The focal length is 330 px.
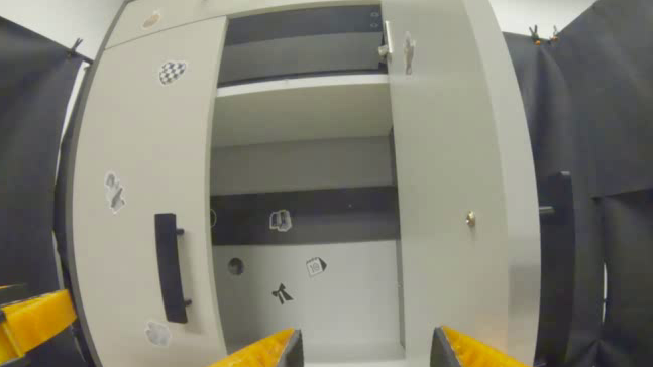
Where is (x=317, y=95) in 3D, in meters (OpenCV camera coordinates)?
(-0.015, -0.142, 0.443)

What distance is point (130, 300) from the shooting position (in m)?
0.358

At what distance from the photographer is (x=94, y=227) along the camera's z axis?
0.374m

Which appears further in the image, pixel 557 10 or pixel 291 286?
pixel 557 10

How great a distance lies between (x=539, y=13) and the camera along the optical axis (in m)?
0.975

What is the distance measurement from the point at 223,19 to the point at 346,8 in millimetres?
189

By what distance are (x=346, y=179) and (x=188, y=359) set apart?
0.498 meters

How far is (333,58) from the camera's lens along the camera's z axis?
61.0 centimetres

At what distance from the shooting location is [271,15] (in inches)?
17.34

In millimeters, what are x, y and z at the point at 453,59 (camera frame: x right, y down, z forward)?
(65, -76, 151)

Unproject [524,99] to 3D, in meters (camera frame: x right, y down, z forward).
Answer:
(0.660, -0.344, 0.919)

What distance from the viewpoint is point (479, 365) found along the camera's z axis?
0.091 m

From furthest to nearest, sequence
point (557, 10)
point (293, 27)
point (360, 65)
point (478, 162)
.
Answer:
point (557, 10), point (360, 65), point (293, 27), point (478, 162)

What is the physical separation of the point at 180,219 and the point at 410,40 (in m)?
0.338

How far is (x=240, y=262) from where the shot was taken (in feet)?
2.276

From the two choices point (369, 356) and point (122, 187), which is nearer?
point (122, 187)

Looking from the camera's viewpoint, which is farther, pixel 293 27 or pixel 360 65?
pixel 360 65

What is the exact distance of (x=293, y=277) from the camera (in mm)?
679

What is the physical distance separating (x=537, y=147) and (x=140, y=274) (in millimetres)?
1098

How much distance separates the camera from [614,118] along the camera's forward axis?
0.689 metres

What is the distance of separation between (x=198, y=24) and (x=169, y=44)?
57mm

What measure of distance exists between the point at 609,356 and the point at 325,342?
3.309 feet

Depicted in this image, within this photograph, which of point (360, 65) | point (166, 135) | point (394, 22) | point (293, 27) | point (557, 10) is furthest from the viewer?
point (557, 10)
